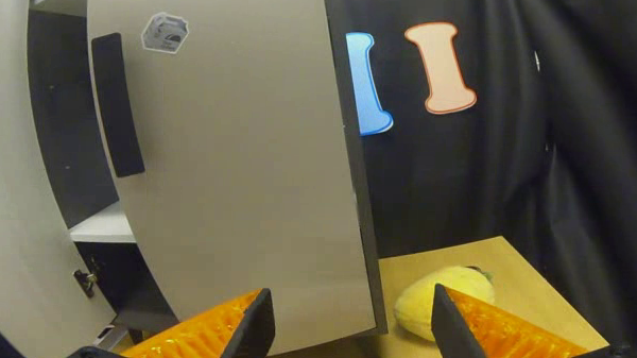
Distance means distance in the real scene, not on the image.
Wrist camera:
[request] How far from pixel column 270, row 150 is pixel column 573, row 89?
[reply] 29.6in
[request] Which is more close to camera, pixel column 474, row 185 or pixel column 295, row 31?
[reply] pixel column 295, row 31
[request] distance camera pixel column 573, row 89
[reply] 24.2in
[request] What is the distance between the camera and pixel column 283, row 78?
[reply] 11.2in
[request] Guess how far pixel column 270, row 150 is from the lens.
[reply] 11.9in
